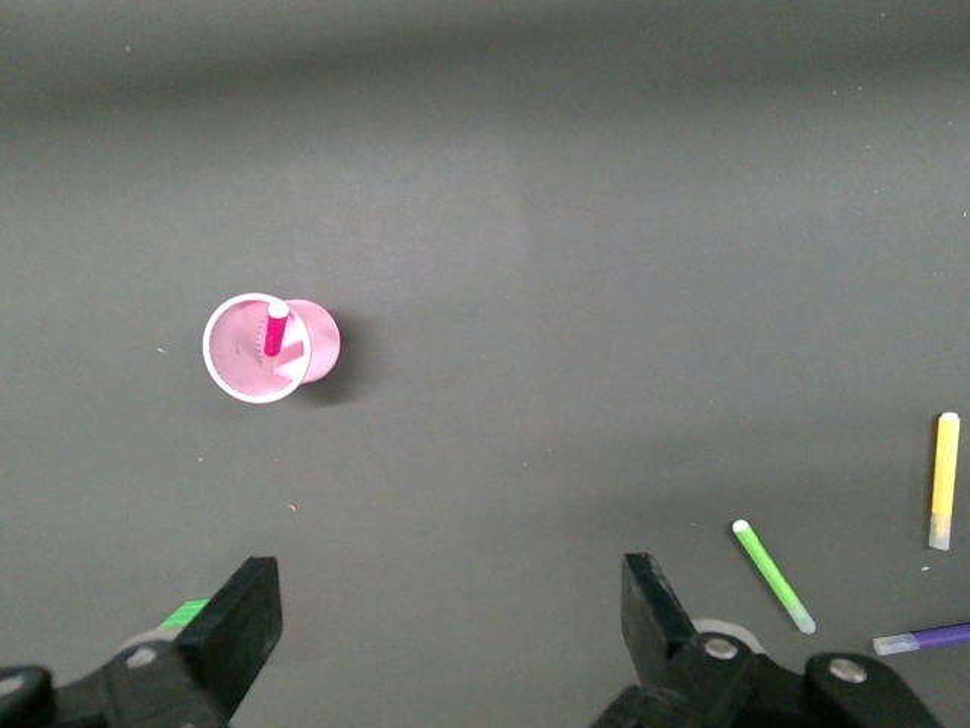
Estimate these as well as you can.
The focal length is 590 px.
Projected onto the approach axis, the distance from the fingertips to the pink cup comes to 36.7 centimeters.
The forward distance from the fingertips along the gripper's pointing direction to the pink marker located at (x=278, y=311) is 30.7 centimeters.
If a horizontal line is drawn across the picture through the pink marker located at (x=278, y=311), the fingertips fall below it.
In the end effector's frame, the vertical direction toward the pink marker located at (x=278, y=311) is up.
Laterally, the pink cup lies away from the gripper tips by 19.9 centimeters left.
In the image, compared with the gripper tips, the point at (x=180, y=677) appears lower.
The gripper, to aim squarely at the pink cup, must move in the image up.
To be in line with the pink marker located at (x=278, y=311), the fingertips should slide 15.8 centimeters left.
